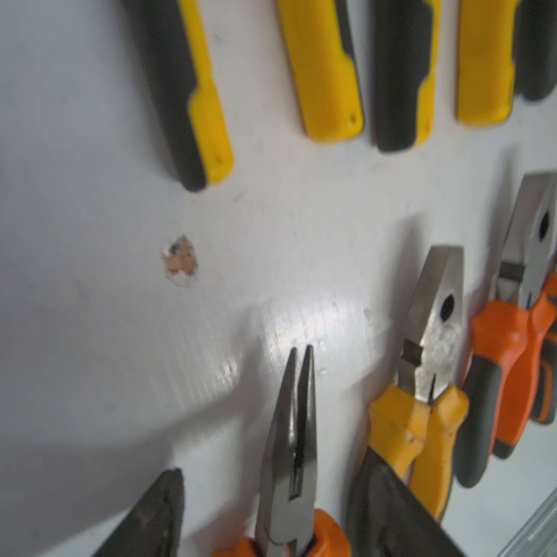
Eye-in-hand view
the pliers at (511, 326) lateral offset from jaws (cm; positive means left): -12.1
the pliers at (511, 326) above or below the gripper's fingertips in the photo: above
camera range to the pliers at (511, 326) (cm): 15.1
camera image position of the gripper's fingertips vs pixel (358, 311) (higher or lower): lower
